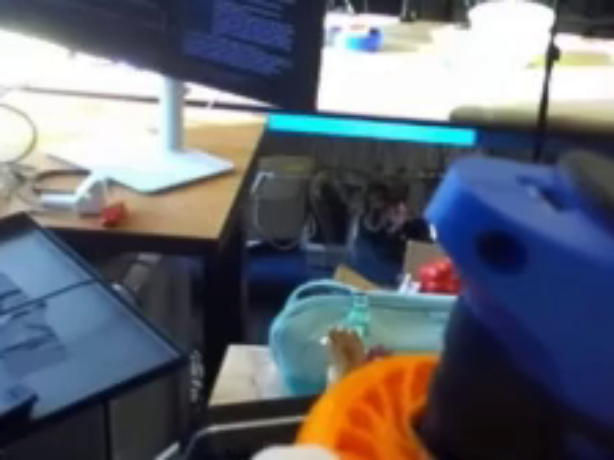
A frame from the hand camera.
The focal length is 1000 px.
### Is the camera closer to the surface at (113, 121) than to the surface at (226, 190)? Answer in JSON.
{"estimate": false}

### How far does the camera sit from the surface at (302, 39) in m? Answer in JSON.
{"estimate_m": 1.56}

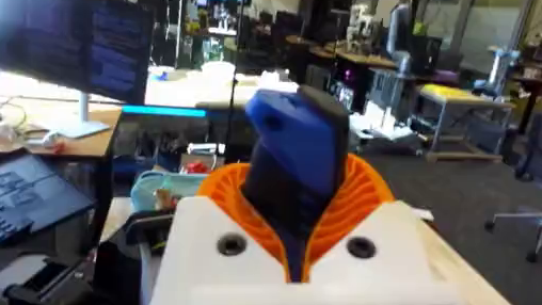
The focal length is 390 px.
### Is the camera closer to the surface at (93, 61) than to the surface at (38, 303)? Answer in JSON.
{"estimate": false}

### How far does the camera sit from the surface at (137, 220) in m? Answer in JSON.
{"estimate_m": 0.29}

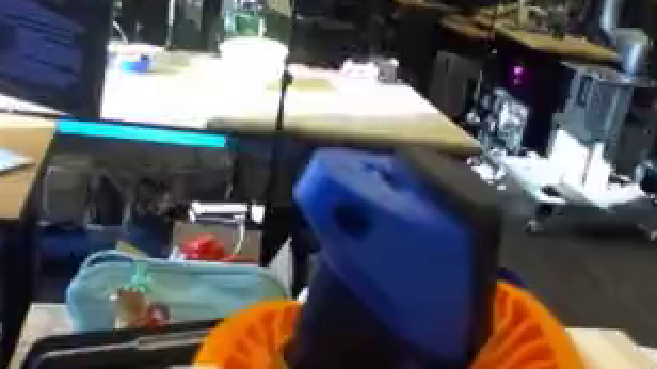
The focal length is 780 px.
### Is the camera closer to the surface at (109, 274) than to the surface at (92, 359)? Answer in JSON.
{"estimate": false}

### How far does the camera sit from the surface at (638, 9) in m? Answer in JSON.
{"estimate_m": 4.56}

